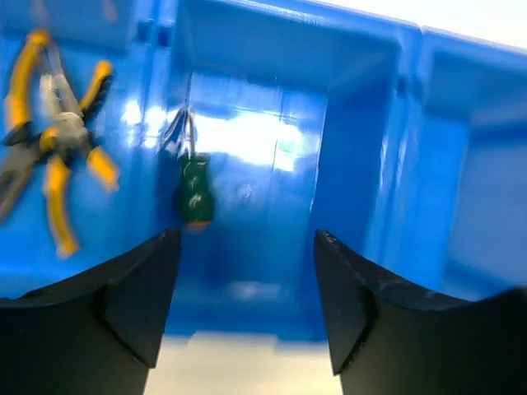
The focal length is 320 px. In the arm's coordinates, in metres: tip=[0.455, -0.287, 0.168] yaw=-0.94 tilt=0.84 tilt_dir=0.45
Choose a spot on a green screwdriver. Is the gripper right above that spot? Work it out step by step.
Green screwdriver: at (196, 193)
Where the gripper would land: (220, 209)
Offset right in the picture ≈ -0.022 m
Offset up in the picture ≈ 0.016 m
Picture right, in the arm's axes = (cos(yaw), sin(yaw)) = (cos(-0.94), sin(-0.94)) = (0.590, -0.808)
Picture up, in the arm's axes = (-sin(yaw), cos(yaw)) = (0.808, 0.590)
Move = offset right × picture right + offset up × picture up = -0.022 × (0.590, -0.808) + 0.016 × (0.808, 0.590) = (0.000, 0.027) m
Target = tip + move = (0.455, -0.287) + (0.000, 0.027) = (0.455, -0.260) m
Distance to move = √(0.000² + 0.027²) = 0.027 m
Lined up (within 0.02 m)? 0.027 ≥ 0.02, so no
